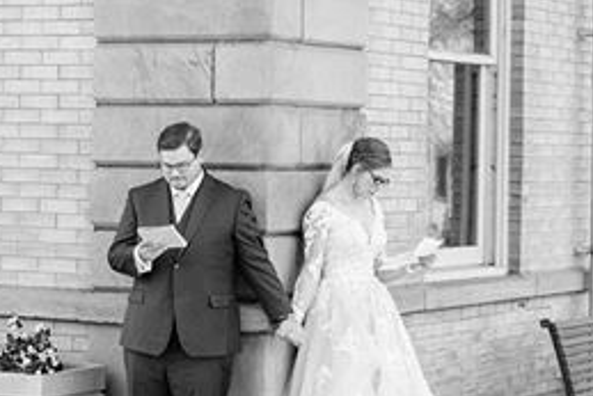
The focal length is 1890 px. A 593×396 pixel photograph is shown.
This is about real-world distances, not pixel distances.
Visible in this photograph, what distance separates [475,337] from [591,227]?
5.34 feet

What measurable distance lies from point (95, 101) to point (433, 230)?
2557mm

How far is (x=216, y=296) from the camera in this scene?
8.44 meters

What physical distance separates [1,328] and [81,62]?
1.38 m

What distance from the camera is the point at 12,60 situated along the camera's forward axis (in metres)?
9.44

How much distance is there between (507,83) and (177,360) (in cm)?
368

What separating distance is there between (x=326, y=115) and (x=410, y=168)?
1.15 meters

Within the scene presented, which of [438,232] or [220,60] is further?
[438,232]

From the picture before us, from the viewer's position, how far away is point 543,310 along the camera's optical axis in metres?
11.6

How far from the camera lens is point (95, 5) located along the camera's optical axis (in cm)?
912

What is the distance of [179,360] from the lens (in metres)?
8.45

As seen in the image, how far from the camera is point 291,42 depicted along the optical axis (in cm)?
877

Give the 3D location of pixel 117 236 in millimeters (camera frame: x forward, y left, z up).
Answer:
(8633, 814, -177)

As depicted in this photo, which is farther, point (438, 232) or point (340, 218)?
point (438, 232)

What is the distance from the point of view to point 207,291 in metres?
8.42

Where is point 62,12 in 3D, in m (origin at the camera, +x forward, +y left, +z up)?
(9.27, 1.15, 0.91)

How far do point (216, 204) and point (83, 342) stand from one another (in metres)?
1.16

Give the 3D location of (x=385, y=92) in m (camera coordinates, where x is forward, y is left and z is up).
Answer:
(9.83, -0.47, 0.55)

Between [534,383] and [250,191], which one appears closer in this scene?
[250,191]

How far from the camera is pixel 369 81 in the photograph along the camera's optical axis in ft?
31.8

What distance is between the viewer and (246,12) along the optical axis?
341 inches
